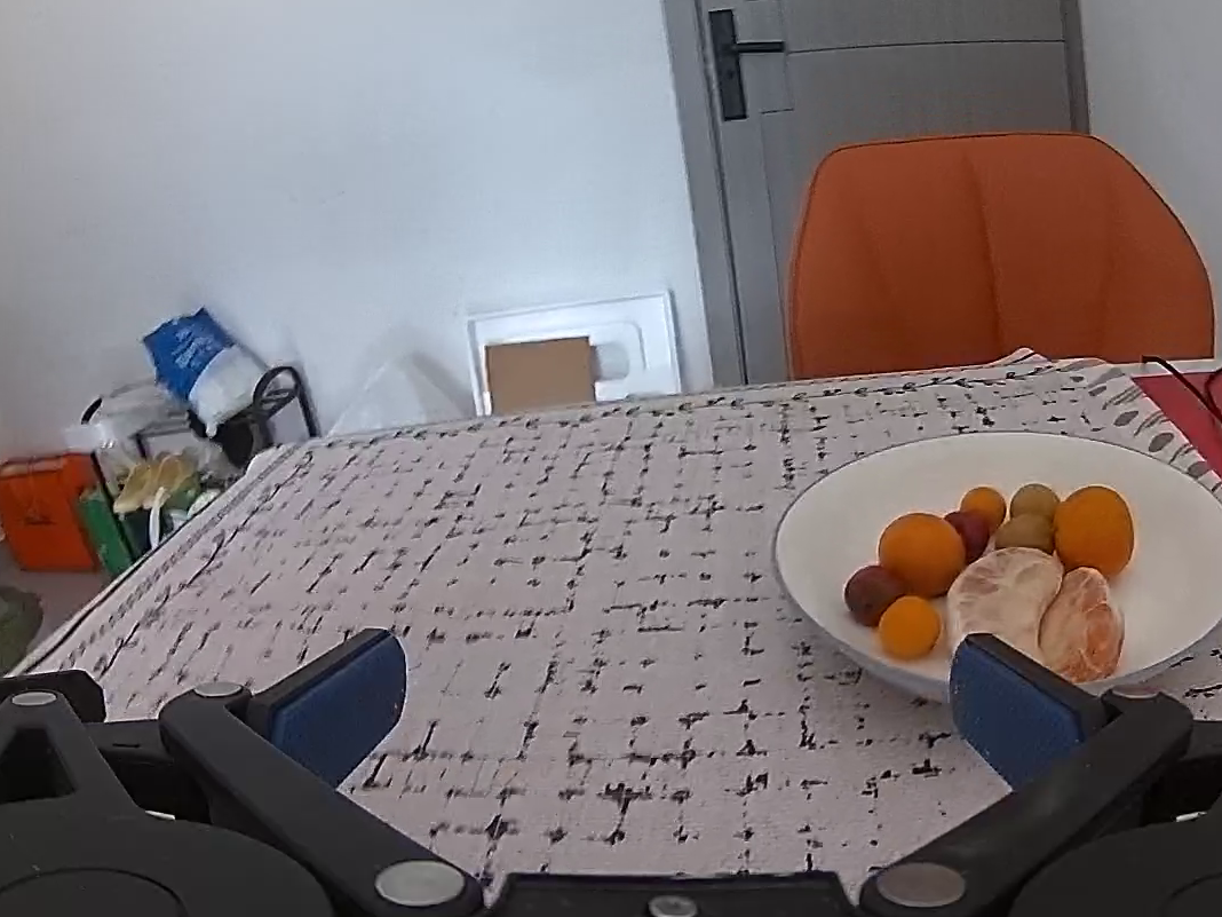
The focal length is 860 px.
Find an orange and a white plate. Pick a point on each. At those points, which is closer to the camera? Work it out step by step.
Orange: pixel (919, 547), depth ≈ 35.4 cm
White plate: pixel (1185, 574), depth ≈ 31.5 cm
Comparison: 31.5 < 35.4
Answer: white plate
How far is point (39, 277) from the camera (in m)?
1.935
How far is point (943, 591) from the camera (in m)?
0.353
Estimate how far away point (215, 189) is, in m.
1.840
